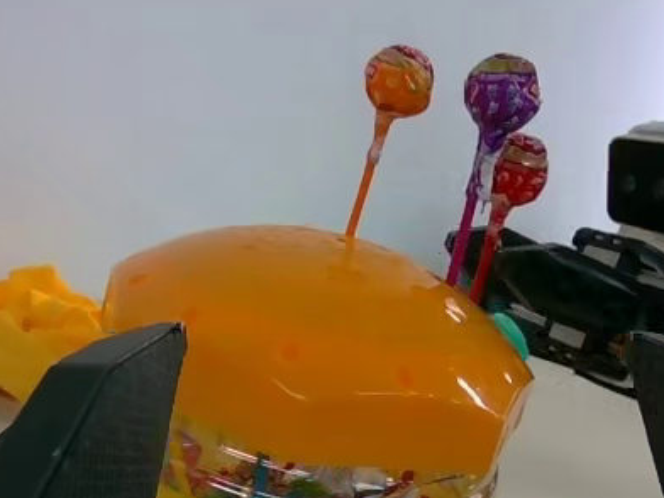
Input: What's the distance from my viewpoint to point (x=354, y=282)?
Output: roughly 0.190 meters
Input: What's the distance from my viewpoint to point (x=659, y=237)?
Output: roughly 0.292 meters
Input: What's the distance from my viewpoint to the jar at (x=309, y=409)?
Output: roughly 0.153 meters
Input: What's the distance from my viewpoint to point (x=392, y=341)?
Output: roughly 0.170 meters
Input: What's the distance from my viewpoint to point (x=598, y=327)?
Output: roughly 0.277 meters
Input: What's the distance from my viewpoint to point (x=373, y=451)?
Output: roughly 0.157 meters
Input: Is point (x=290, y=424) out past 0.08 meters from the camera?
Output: yes
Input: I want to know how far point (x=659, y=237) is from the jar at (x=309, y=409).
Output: roughly 0.209 meters
